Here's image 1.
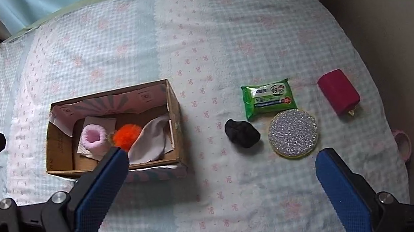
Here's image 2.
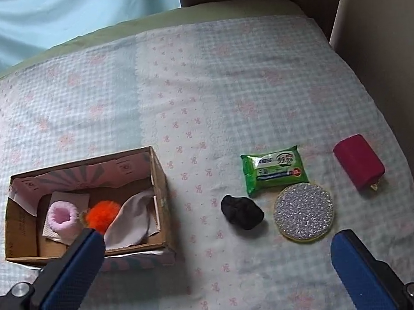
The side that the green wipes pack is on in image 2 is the right.
